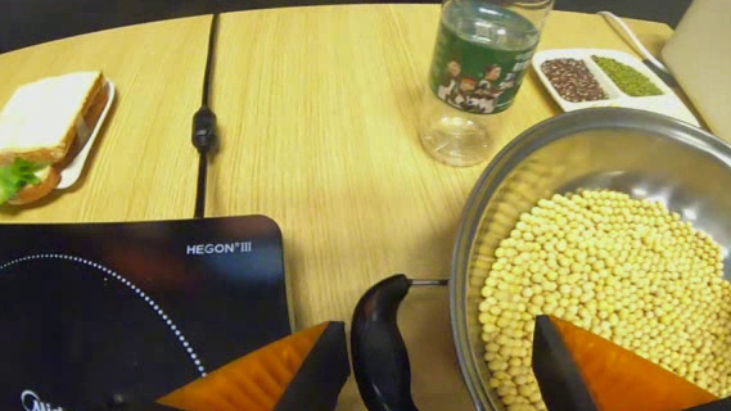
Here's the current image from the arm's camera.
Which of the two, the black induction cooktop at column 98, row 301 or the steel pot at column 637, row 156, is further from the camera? The farther one is the steel pot.
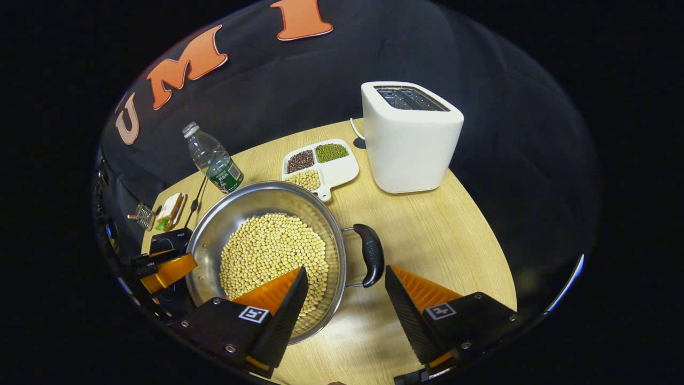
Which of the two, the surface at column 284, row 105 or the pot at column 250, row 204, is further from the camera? The farther one is the surface at column 284, row 105.
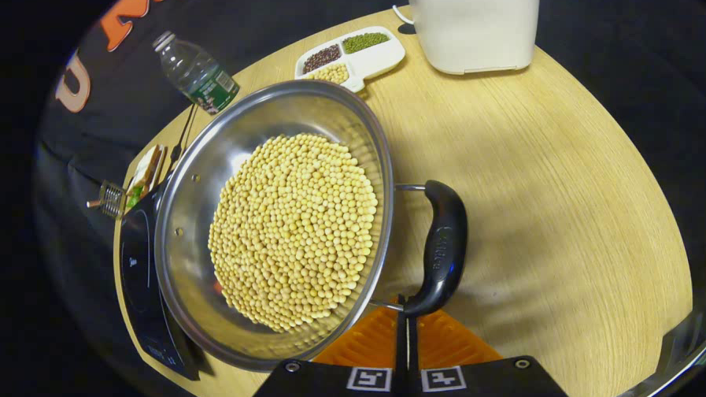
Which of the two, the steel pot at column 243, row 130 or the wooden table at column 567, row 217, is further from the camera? The farther one is the steel pot.
